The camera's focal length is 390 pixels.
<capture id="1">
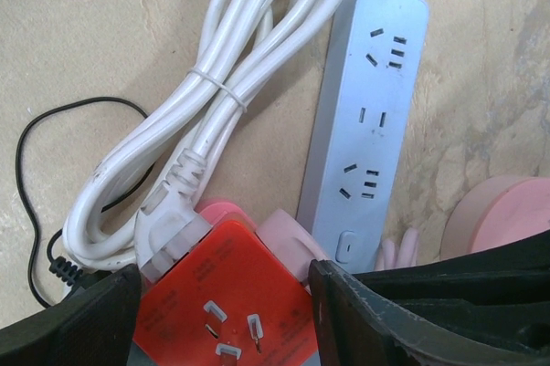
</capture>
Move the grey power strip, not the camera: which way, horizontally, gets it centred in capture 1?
left

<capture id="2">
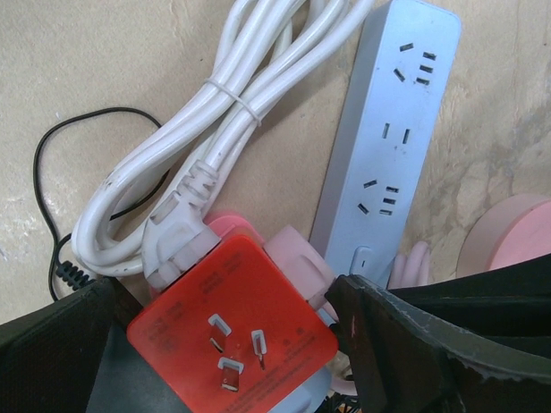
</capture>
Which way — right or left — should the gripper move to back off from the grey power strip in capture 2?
left

